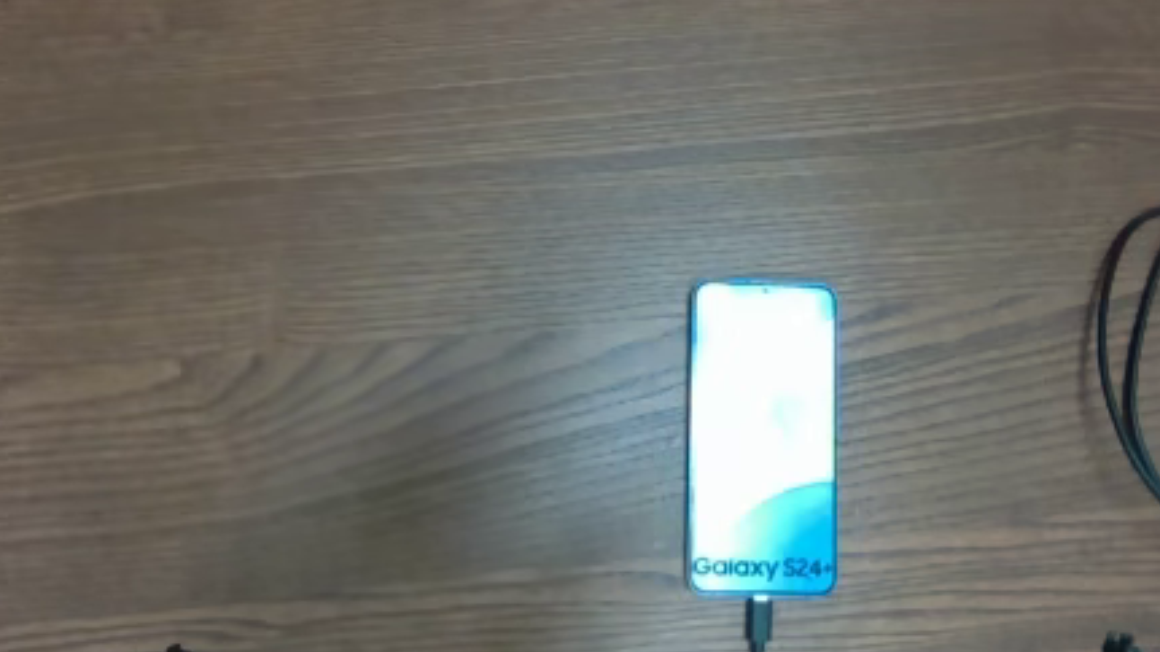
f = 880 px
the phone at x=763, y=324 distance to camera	45 centimetres
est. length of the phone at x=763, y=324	16 centimetres
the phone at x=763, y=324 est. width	7 centimetres
